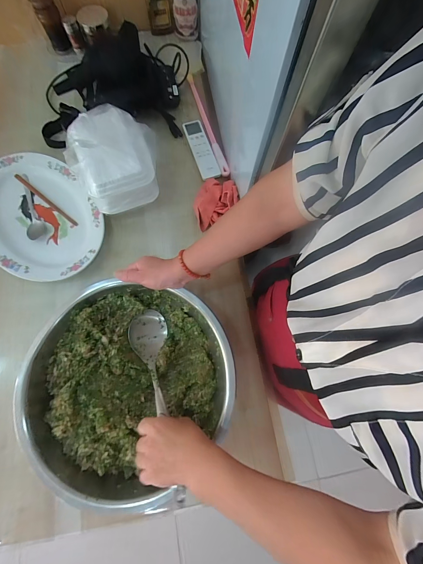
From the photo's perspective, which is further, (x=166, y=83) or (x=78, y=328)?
(x=166, y=83)

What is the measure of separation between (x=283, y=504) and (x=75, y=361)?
38.6cm

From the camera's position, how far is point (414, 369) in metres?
0.206

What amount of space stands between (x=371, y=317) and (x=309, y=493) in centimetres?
20.7

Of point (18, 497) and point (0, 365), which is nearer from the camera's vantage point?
point (18, 497)

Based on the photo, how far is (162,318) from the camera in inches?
21.37

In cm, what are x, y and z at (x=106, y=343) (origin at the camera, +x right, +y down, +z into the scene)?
(-19.3, 10.9, 50.6)

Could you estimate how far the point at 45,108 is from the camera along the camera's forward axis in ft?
2.448

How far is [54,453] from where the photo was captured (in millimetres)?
471

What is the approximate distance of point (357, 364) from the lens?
0.248 metres

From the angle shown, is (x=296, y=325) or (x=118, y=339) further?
(x=118, y=339)

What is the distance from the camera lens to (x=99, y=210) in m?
0.590

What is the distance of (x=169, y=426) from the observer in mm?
402

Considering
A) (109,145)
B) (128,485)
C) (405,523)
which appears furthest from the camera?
(109,145)

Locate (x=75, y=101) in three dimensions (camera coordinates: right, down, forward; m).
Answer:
(-0.380, -0.504, 0.711)

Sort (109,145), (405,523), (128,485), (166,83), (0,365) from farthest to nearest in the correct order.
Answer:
(166,83)
(0,365)
(109,145)
(128,485)
(405,523)

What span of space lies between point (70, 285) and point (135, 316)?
188 mm

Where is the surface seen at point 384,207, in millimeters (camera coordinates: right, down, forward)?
(135, -60, 209)

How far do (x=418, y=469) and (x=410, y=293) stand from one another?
0.130 meters

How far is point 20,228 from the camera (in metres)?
0.613

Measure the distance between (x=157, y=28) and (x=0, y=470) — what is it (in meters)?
1.264

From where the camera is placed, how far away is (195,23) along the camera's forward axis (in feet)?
2.732

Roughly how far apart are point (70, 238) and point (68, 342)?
242mm
